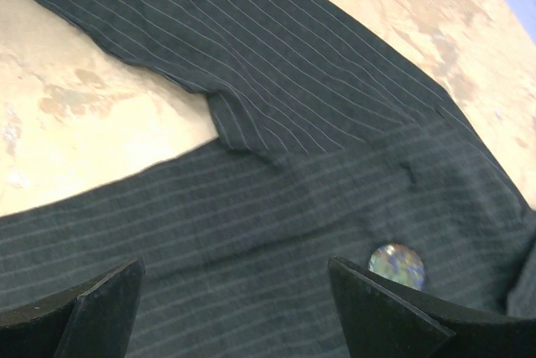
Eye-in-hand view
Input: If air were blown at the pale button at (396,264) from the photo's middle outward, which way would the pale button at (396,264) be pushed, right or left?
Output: right
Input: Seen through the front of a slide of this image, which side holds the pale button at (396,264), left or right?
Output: right
